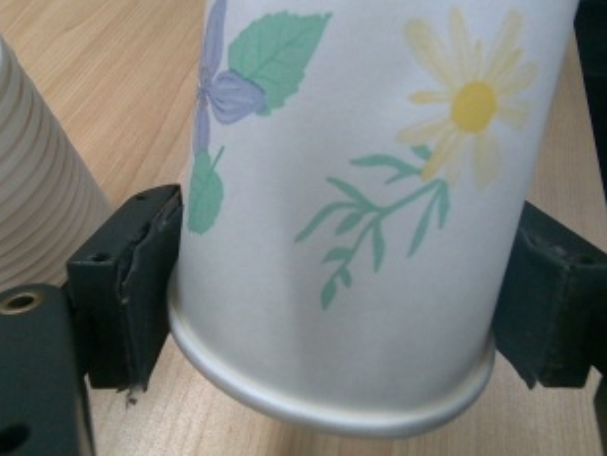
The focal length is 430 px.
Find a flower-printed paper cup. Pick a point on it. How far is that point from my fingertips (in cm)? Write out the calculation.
Where the fingertips would meet: pixel (334, 227), depth ≈ 11.2 cm
Flower-printed paper cup: pixel (376, 87), depth ≈ 5.7 cm
Forward = object depth - fingertip depth = 5.7 - 11.2 = -5.5 cm
Right of the fingertips ≈ 0.1 cm
Down from the fingertips ≈ -2.0 cm
Straight-line distance = √(forward² + right² + down²) = √((-5.5)² + 0.1² + (-2.0)²) = 5.9 cm
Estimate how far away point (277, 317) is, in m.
0.07
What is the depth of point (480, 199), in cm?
6.4
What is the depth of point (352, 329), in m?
0.07
